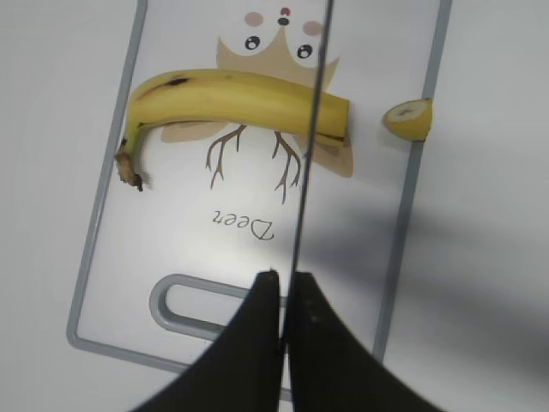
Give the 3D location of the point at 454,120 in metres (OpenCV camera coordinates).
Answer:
(0.123, -0.050, 0.293)

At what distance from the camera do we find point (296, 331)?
95 mm

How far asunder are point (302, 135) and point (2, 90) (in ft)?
0.778

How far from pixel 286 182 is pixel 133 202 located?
0.114 m

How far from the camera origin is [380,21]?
29.9 centimetres

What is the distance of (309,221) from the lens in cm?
30.0

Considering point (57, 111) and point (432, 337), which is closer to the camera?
point (432, 337)

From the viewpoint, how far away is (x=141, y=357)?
1.021 feet

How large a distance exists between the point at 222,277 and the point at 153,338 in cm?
6.7

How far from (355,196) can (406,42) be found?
11.4cm

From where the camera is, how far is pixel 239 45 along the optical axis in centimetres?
30.8

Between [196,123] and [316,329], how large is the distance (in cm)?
24.5

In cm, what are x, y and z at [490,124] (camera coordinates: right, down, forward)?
(14.6, -4.7, 29.1)

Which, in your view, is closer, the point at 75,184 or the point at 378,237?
the point at 378,237

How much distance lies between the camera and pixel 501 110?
0.953ft

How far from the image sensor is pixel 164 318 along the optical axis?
30.7cm

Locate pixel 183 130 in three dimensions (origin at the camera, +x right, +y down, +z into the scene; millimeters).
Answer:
(-69, -46, 309)

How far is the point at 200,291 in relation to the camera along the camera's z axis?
30.8 centimetres

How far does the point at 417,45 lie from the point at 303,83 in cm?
8.3

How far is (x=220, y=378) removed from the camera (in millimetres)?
70

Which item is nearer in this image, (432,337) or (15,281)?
(432,337)
